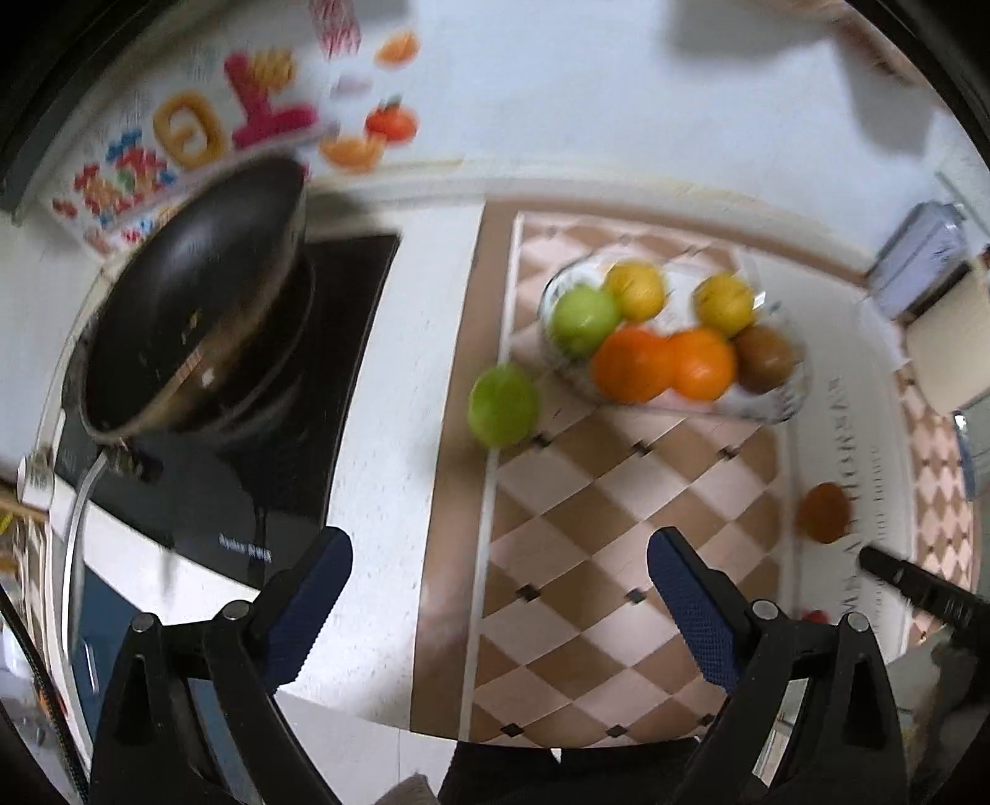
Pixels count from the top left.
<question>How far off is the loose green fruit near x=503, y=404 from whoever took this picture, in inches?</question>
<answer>It's about 10.7 in away.</answer>
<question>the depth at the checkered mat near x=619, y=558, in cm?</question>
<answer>About 27.5 cm.</answer>
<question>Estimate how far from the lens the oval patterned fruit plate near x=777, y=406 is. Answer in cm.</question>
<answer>I'd say 28.7 cm.</answer>
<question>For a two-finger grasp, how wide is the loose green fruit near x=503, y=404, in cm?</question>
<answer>6.1 cm, roughly.</answer>
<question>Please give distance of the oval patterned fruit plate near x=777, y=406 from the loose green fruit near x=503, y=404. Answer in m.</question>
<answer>I'd say 0.260 m.</answer>
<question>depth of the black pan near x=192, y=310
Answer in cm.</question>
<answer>About 31.3 cm from the camera.</answer>
